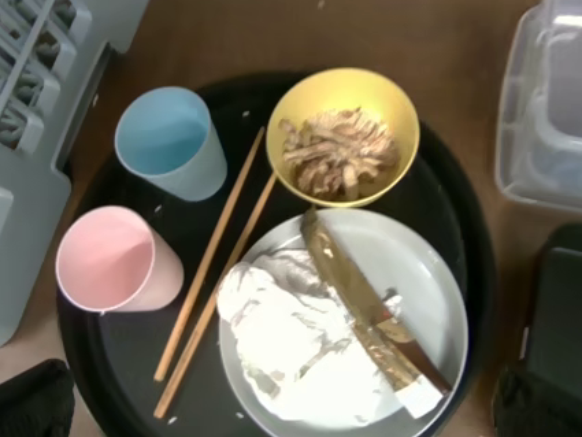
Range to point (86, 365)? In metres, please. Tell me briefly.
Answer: Approximately 0.367 meters.
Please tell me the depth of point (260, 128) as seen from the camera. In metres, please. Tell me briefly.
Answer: It's 0.422 meters away.
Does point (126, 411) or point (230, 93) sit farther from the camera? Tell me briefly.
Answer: Point (230, 93) is further.
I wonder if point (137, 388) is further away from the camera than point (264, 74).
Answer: no
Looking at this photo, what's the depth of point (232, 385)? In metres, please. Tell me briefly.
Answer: Its depth is about 0.332 meters.
